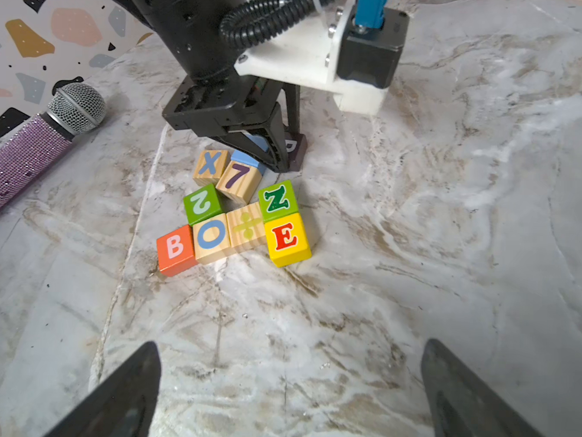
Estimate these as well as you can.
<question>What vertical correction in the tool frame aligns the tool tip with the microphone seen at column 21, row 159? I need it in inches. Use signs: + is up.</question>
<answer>-0.9</answer>
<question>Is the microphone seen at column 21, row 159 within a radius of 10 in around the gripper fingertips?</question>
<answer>no</answer>
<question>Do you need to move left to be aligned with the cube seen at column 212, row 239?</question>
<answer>yes</answer>
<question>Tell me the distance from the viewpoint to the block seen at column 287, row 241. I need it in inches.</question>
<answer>8.4</answer>
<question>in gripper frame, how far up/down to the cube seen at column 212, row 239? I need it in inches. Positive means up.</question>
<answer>-1.9</answer>
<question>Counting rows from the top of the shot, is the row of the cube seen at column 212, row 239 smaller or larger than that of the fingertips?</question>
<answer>smaller</answer>
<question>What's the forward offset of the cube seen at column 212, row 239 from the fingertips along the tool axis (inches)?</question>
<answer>5.0</answer>
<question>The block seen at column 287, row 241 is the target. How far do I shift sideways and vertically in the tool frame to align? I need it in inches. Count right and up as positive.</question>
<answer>-0.2, -1.5</answer>
